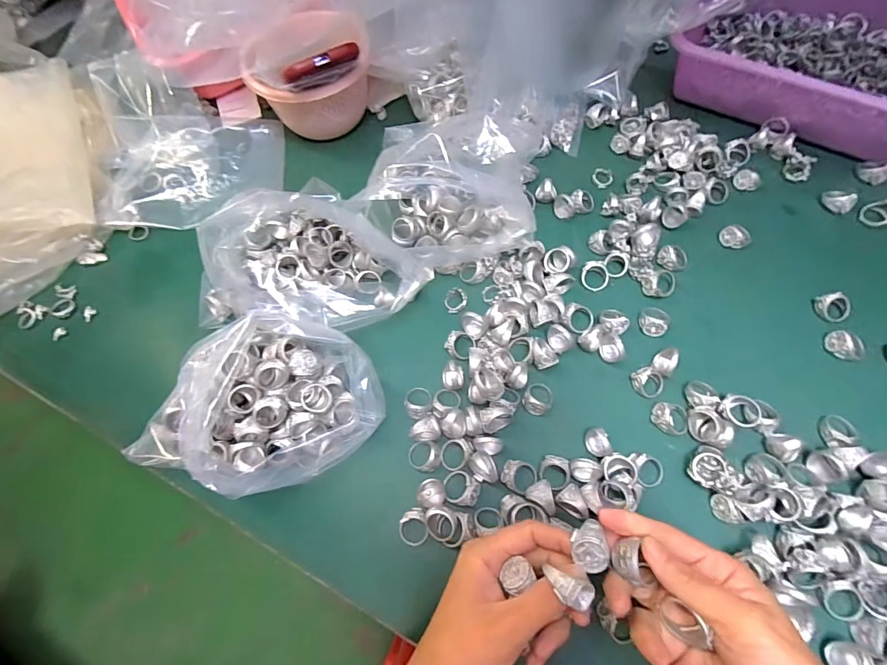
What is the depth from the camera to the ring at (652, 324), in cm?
41.1
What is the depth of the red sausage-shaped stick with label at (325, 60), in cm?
42.9
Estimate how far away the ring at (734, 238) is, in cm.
44.3
